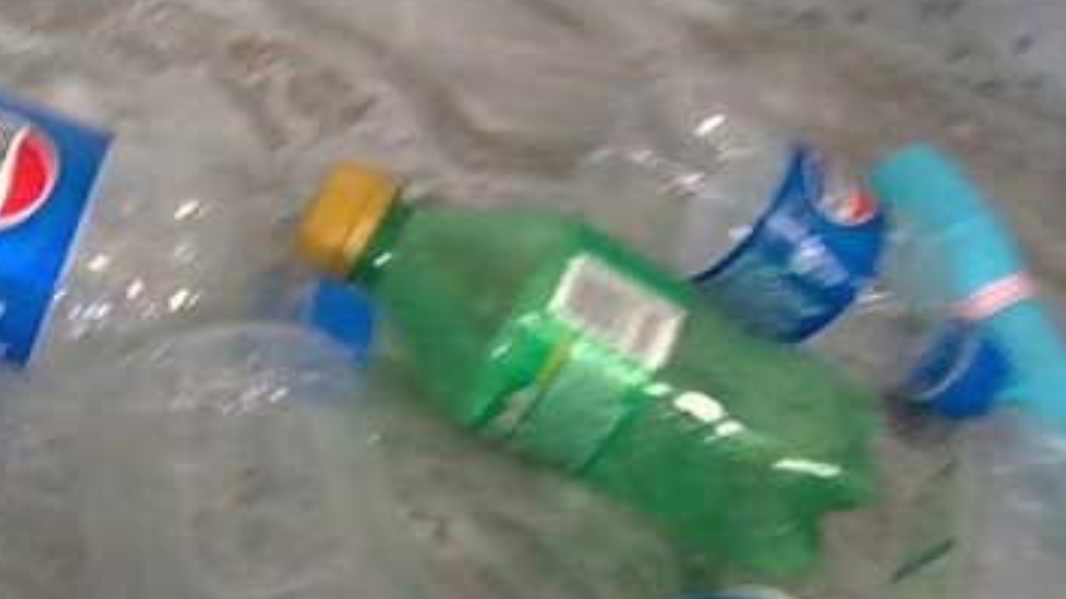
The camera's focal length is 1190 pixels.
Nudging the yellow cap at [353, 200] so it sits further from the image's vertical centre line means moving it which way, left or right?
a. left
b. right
a. left

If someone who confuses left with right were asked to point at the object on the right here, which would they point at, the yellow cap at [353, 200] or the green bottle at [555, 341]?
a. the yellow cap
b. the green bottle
a. the yellow cap

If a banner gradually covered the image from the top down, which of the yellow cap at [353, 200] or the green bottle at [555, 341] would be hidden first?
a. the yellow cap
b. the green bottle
a. the yellow cap

